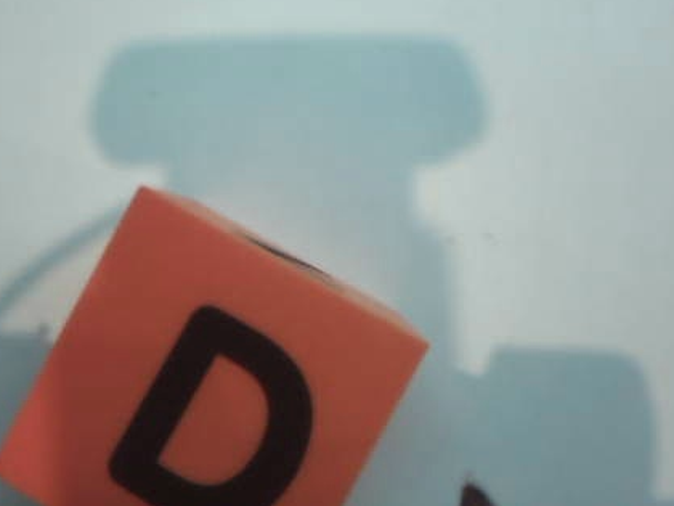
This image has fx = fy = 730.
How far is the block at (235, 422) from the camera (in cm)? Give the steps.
Actual size ~ 5.0 cm
Opposite edges: (64, 329), (350, 485)
Apparent size = sqrt((350 - 64)**2 + (485 - 329)**2) = 326 px
Depth = focal length * actual size / apparent size = 730 * 5.0 / 326 = 11.2 cm
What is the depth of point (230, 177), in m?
0.164
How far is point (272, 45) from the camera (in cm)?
16.4
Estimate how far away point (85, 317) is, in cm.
11.5
